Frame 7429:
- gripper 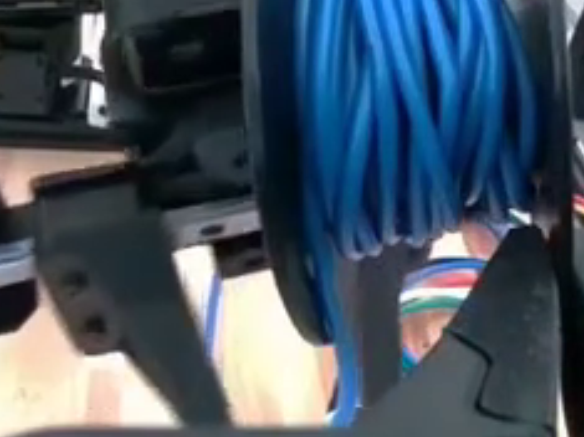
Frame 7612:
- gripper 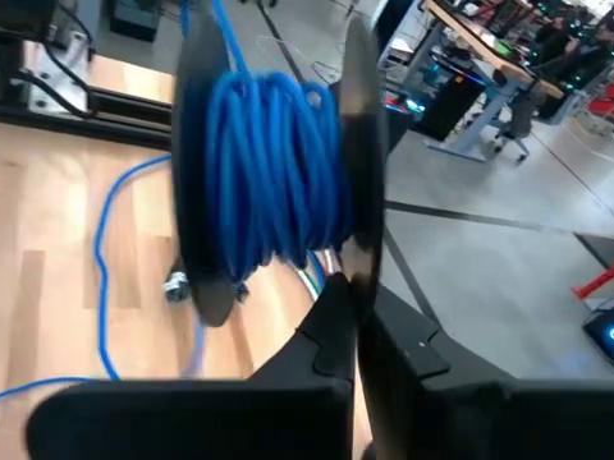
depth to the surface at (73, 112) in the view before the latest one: 526 mm
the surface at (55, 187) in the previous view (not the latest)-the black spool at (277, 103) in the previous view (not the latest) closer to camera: The black spool at (277, 103) in the previous view (not the latest)
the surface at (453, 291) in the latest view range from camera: 1947 mm
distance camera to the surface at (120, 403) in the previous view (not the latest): 406 mm
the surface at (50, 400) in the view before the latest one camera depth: 404 mm
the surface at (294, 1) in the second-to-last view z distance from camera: 112 mm
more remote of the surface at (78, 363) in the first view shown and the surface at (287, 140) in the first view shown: The surface at (78, 363) in the first view shown
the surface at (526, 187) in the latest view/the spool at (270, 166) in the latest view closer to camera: The spool at (270, 166) in the latest view
